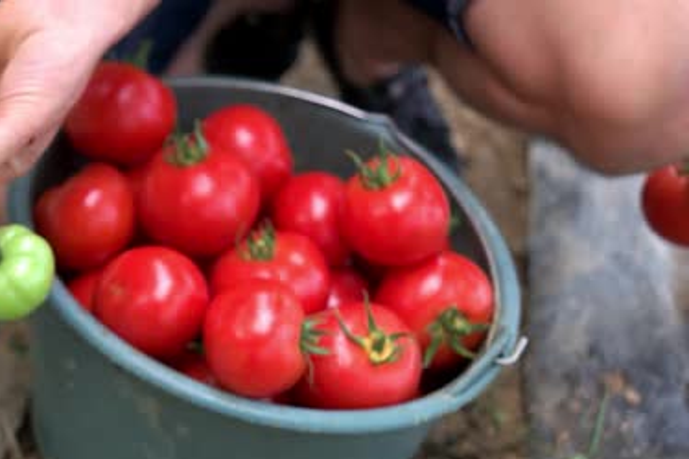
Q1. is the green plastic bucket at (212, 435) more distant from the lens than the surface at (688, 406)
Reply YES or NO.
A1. NO

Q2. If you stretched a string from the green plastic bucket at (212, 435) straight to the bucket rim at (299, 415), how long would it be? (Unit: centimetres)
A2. Just about 6.2 centimetres.

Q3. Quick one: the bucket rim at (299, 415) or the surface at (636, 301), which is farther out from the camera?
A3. My answer is the surface at (636, 301).

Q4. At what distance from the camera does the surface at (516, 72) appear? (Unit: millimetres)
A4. I'd say 1115 millimetres.

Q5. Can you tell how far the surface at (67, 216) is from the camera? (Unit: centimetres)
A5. The surface at (67, 216) sits about 101.4 centimetres away.

